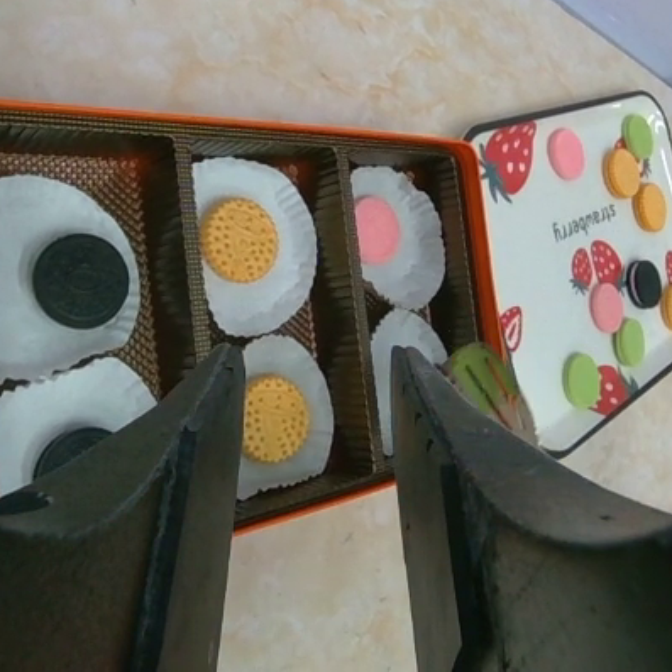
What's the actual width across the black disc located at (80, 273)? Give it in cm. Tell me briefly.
Around 4.4 centimeters across.
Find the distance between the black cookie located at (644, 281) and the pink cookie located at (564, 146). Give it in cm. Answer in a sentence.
That's roughly 16.4 centimeters.
